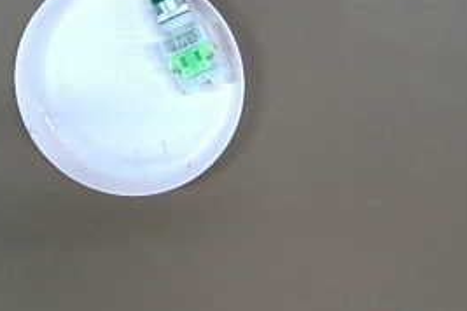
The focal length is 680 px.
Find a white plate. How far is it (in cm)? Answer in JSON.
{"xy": [105, 109], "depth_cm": 56.1}
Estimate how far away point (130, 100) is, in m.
0.559
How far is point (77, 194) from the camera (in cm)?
57.8
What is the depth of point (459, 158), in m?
0.552
